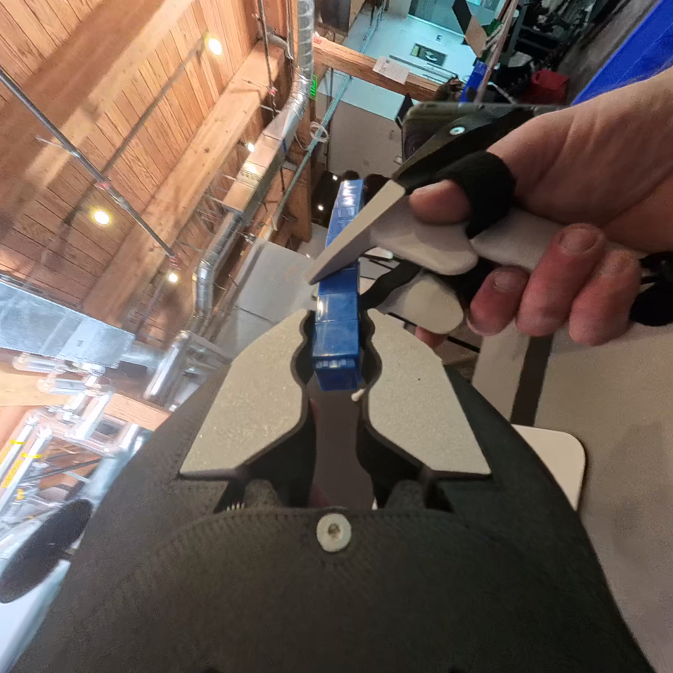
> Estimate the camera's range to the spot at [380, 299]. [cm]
About 18.8 cm from the camera.
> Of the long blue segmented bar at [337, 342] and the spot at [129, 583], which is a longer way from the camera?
I'd go with the long blue segmented bar at [337, 342].
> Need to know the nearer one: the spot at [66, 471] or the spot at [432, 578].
Should be the spot at [432, 578].
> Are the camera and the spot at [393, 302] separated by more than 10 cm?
yes
